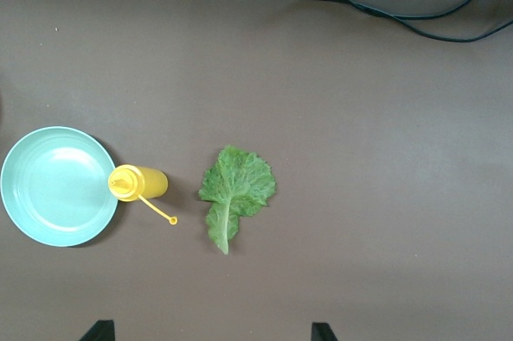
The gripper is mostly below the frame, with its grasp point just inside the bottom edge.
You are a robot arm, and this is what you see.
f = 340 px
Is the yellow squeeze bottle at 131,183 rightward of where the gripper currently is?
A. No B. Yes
A. No
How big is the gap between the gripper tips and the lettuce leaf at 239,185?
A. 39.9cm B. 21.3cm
A. 39.9cm
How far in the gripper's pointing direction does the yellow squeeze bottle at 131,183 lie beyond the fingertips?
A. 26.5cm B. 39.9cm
A. 26.5cm
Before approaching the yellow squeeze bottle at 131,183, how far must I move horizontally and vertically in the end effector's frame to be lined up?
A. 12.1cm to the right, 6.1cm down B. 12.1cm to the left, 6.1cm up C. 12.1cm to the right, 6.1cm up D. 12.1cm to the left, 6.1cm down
B. 12.1cm to the left, 6.1cm up
